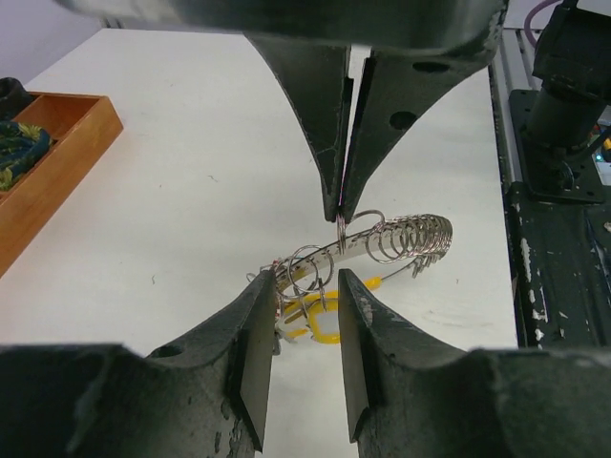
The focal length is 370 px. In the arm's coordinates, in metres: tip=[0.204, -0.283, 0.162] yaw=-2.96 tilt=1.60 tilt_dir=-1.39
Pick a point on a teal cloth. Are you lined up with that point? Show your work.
Teal cloth: at (24, 142)
Going straight down, the gripper lands at: (305, 276)
Gap right in the image ≈ -0.311 m
Gap up in the image ≈ 0.245 m
Image right, in the arm's axes = (cos(yaw), sin(yaw)) = (cos(-2.96), sin(-2.96)) = (-0.984, -0.181)
Image up, in the arm's axes = (-sin(yaw), cos(yaw)) = (0.181, -0.984)
Move = gap right · image right + gap up · image up = -0.311 · (-0.984, -0.181) + 0.245 · (0.181, -0.984) = (0.350, -0.185) m
Target = tip + move = (0.204, -0.283) + (0.350, -0.185) = (0.554, -0.468) m
Distance to move = √(0.350² + (-0.185)²) = 0.396 m
Lined up (within 0.02 m)? 0.396 ≥ 0.02, so no
